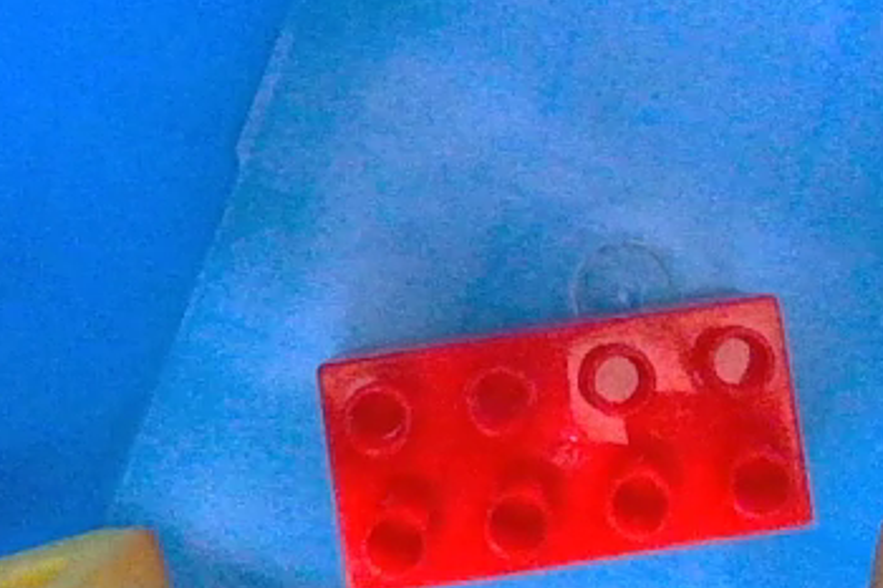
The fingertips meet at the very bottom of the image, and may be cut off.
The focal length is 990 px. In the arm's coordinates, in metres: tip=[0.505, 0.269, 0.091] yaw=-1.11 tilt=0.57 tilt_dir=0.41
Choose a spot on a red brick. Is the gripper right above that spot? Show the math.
Red brick: at (563, 442)
Going straight down, the gripper lands at: (511, 499)
Gap right in the image ≈ 0.007 m
Gap up in the image ≈ 0.008 m
Image right, in the arm's axes = (cos(yaw), sin(yaw)) = (cos(-1.11), sin(-1.11)) = (0.445, -0.896)
Image up, in the arm's axes = (-sin(yaw), cos(yaw)) = (0.896, 0.445)
Move = gap right × image right + gap up × image up = 0.007 × (0.445, -0.896) + 0.008 × (0.896, 0.445) = (0.010, -0.003) m
New position = tip + move = (0.505, 0.269) + (0.010, -0.003) = (0.515, 0.266) m
Distance to move = √(0.010² + (-0.003)²) = 0.010 m
Lined up (within 0.02 m)? 0.010 < 0.02, so yes
